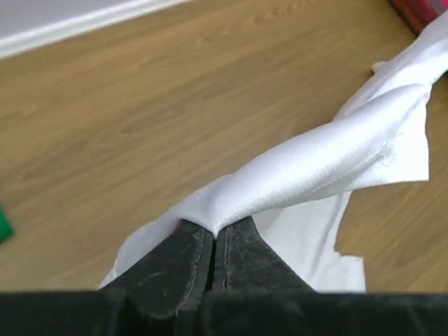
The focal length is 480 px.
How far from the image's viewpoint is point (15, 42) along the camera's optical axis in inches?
22.05

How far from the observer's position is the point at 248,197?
0.428 ft

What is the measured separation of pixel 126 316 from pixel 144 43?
23.88 inches

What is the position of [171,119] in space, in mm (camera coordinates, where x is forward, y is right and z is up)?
(588, -64, 60)

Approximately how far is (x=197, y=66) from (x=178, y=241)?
54.4 centimetres

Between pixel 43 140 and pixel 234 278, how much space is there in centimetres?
49.4

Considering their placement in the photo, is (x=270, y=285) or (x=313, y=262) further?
(x=313, y=262)

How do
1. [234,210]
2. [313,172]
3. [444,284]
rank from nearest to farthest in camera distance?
[234,210]
[313,172]
[444,284]

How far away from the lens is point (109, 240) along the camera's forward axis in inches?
20.26

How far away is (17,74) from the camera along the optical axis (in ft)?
1.80

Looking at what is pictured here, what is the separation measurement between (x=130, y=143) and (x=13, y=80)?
14.8cm

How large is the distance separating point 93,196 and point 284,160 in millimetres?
412

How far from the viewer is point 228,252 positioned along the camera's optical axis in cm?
9.6

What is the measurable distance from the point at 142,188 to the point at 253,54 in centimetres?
25.3

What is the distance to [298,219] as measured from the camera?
23.16 inches

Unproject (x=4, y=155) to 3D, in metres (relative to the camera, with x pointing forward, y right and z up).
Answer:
(0.513, -0.233, 0.013)

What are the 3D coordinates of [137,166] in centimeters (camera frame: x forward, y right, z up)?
(55.2, -9.9, 0.2)

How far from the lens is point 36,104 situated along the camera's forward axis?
0.54 m

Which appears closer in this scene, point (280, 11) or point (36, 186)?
point (36, 186)

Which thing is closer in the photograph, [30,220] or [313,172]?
[313,172]

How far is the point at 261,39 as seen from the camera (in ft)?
2.22

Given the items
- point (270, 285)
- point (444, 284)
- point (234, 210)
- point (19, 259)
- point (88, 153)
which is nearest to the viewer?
point (270, 285)

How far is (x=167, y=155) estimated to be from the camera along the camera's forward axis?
569 mm
